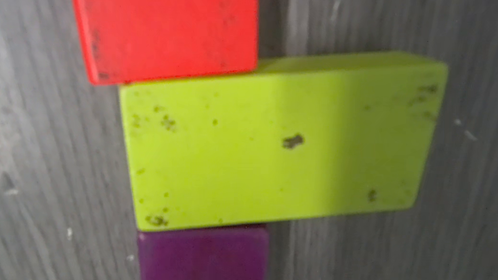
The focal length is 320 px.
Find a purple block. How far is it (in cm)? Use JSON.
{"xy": [201, 267], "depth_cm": 7.2}
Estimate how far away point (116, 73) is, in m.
0.055
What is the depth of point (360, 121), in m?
0.060
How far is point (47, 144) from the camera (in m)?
0.073
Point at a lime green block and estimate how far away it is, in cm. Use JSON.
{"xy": [303, 138], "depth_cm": 6.0}
